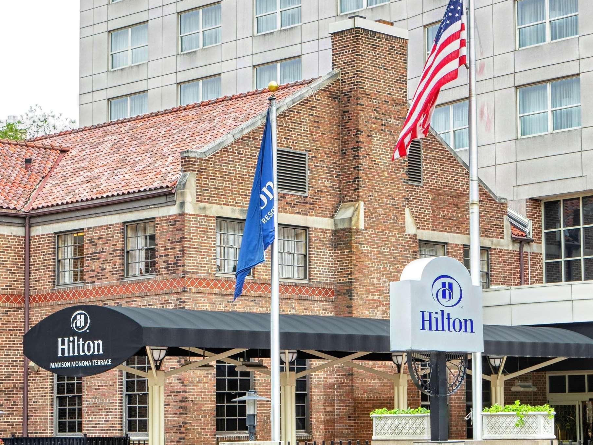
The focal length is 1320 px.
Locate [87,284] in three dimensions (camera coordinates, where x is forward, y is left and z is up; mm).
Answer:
(33084, 5118, -1522)

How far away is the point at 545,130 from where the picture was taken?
4173 cm

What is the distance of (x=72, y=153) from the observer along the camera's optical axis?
37.9 metres

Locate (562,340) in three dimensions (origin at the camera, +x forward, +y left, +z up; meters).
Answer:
(34.11, -6.94, -3.10)

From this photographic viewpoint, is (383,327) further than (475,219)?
Yes

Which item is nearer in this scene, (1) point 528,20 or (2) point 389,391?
(2) point 389,391

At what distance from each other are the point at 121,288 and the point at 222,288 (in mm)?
2625

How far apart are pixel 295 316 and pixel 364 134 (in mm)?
7306

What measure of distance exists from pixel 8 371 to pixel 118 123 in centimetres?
807

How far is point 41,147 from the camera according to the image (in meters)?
37.9

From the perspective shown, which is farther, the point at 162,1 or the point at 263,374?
the point at 162,1

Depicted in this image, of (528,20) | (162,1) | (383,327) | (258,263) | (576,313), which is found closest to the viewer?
(258,263)

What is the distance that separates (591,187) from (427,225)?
7.02 metres

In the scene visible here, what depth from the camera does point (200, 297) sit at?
30.5m

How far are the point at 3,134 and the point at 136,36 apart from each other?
21.2 meters

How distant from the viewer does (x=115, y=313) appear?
24257mm

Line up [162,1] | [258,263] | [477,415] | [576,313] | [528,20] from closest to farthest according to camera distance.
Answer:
[477,415] → [258,263] → [576,313] → [528,20] → [162,1]

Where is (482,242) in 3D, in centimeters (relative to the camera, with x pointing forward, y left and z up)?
(3840, -543, -60)

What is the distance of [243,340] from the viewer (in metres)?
25.9

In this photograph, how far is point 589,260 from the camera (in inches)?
1587

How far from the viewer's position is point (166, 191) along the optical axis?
101ft

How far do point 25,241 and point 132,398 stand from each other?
556cm

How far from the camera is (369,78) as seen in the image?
34.3 meters
